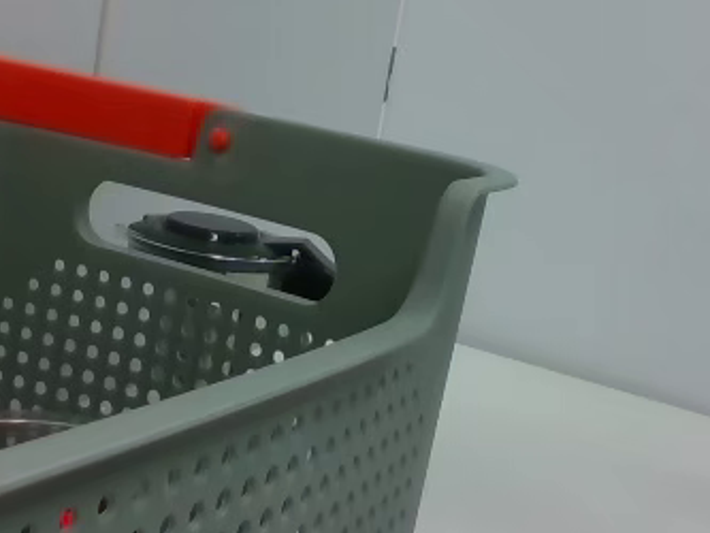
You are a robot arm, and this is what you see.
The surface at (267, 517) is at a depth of 298 mm.
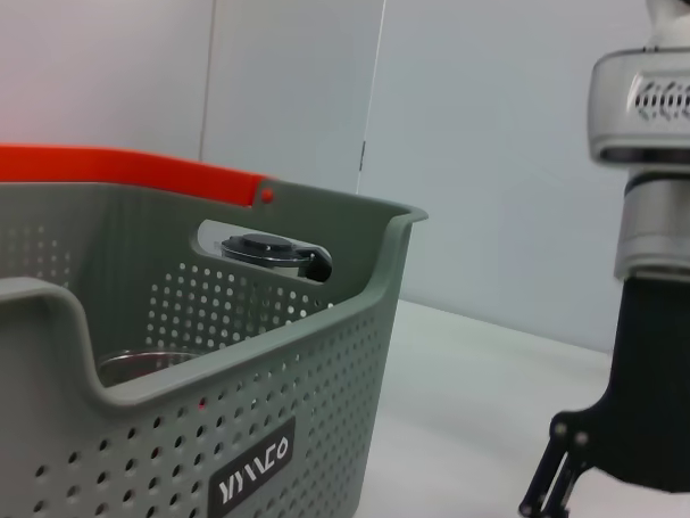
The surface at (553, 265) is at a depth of 877 mm.
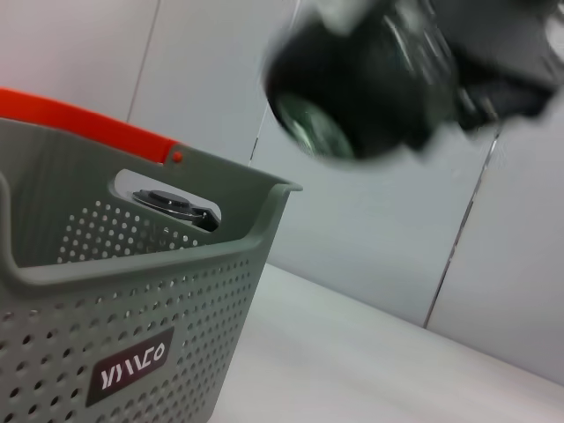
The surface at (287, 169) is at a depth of 952 mm.
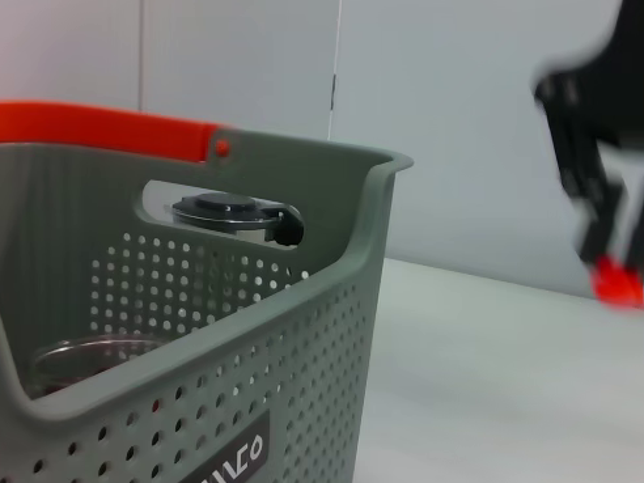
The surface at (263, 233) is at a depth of 592 mm.
